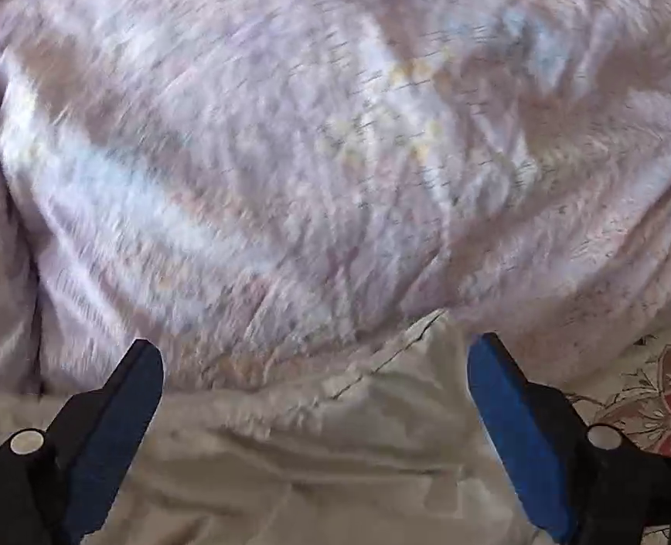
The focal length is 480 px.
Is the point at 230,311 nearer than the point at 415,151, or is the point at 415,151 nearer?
the point at 415,151

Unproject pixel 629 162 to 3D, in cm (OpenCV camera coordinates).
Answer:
(20.2, -6.9, 27.5)

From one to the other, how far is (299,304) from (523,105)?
0.18 metres

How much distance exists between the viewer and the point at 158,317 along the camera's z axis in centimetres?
28.1

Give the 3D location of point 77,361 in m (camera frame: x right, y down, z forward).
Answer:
(-0.183, 0.068, 0.303)

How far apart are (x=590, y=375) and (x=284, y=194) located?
0.25 metres

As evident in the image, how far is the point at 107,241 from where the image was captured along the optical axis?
272 mm

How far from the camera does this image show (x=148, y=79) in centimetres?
24.9

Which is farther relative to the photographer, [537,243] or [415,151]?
[537,243]

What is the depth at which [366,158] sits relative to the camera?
0.813 feet

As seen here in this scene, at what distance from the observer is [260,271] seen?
0.875 ft

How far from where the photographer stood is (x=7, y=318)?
11.31 inches

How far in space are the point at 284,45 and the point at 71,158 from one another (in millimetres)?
145

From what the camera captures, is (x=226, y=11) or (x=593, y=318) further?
(x=593, y=318)

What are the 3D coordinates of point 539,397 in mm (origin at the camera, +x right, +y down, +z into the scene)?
(39, 25, 84)

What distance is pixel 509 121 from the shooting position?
248 mm

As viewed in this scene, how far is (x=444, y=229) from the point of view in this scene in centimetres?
25.6

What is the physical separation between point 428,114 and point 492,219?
2.75 inches

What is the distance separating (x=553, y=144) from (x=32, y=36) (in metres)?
0.35

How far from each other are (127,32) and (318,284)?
0.647 feet

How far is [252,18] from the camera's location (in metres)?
0.24
